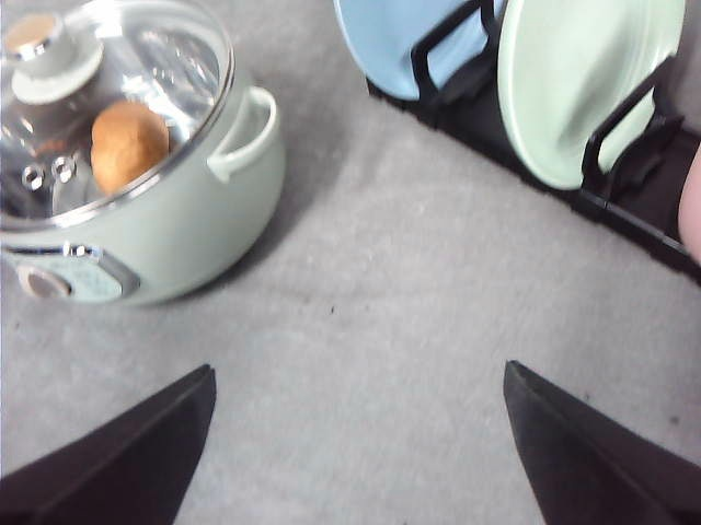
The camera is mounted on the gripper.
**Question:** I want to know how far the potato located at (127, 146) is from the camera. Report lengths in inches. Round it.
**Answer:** Somewhere near 16 in.

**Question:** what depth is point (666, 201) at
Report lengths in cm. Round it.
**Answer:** I'd say 39 cm.

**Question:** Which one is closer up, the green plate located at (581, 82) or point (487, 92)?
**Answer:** The green plate located at (581, 82) sits closer.

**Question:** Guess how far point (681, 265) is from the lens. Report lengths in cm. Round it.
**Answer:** Looks like 36 cm.

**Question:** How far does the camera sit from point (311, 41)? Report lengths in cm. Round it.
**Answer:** Close to 59 cm.

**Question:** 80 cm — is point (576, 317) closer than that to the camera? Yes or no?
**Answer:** yes

